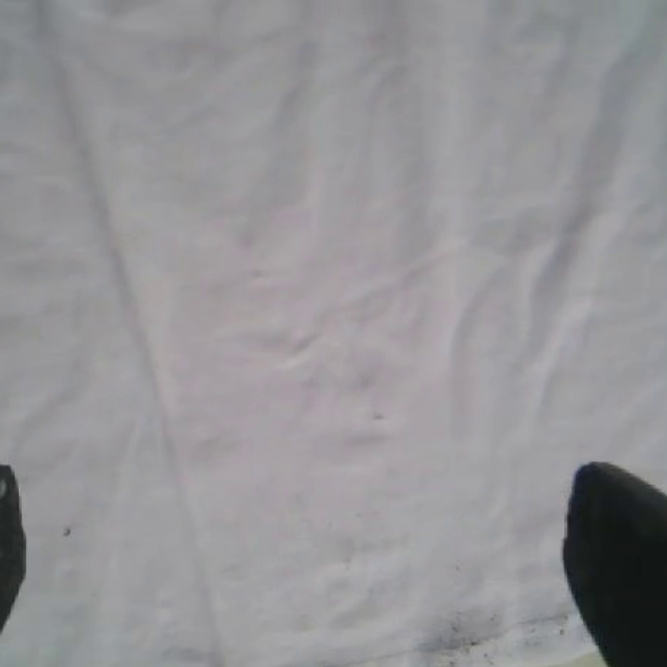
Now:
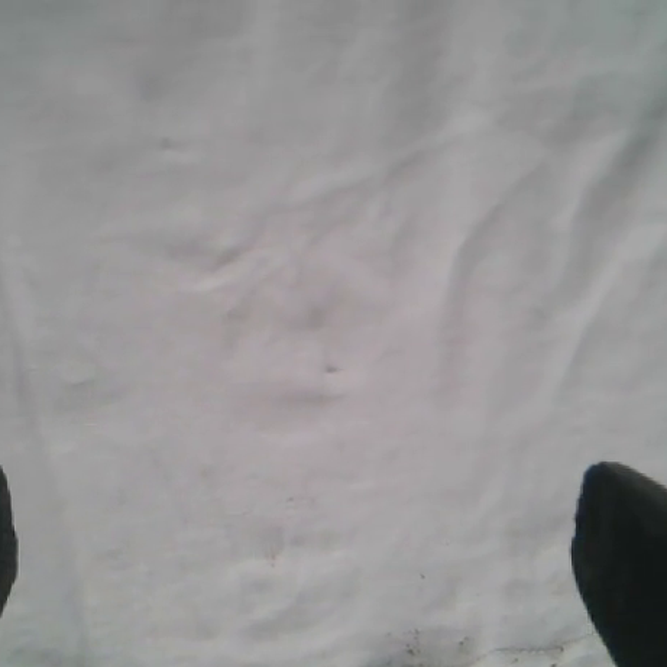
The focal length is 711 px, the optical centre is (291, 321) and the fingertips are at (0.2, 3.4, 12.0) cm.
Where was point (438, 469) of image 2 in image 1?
[460, 483]
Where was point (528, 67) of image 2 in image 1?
[487, 204]
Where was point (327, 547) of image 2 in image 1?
[387, 550]
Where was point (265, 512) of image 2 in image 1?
[340, 527]
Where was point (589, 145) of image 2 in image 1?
[532, 251]
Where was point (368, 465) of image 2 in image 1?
[411, 484]
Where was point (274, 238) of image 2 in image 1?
[332, 329]
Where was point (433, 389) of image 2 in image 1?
[449, 426]
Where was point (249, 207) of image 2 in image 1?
[314, 310]
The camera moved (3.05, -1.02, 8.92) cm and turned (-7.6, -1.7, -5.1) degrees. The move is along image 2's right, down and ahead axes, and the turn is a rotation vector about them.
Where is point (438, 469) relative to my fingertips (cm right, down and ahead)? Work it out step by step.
Same point in image 1: (460, 483)
Lens distortion: small
With the camera's turn undone = (460, 483) rotated by (7.6, 1.7, 5.1) degrees = (468, 402)
Shift in y = 402 - 469 = -67 px
Pixels from centre = 402 - 321 = 81 px
Depth = (focal length * move down - pixels from centre * move ahead) / shift = (711 * (-1.02) - 81 * 8.92) / (-67) = (-725.22 - 722.52) / (-67) = -1447.74 / (-67) = 21.6 cm
Right of the camera = (x - centre x) * depth / focal length = (438 - 291) * 21.6 / 711 = 4.5 cm
Down from the camera = (y - centre y) * depth / focal length = (469 - 321) * 21.6 / 711 = 4.5 cm
Offset = (right, down, depth) - fingertips = (4.5, 4.5, 21.6) - (0.2, 3.4, 12.0) = (4.3, 1.1, 9.6) cm
Is that point where the fingertips would close? no
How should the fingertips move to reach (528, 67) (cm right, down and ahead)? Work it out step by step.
Same point in image 1: (487, 204)
Lens distortion: small
With the camera's turn undone = (487, 204) rotated by (7.6, 1.7, 5.1) degrees = (530, 123)
Shift in y = 123 - 67 = 56 px
Pixels from centre = 123 - 321 = -198 px
Depth = (focal length * move down - pixels from centre * move ahead) / shift = (711 * (-1.02) - (-198) * 8.92) / 56 = (-725.22 - (-1766.16)) / 56 = 1040.94 / 56 = 18.6 cm
Right of the camera = (x - centre x) * depth / focal length = (528 - 291) * 18.6 / 711 = 6.2 cm
Down from the camera = (y - centre y) * depth / focal length = (67 - 321) * 18.6 / 711 = -6.6 cm
Offset = (right, down, depth) - fingertips = (6.2, -6.6, 18.6) - (0.2, 3.4, 12.0) = (6.0, -10.0, 6.6) cm
Is that point where the fingertips would close? no
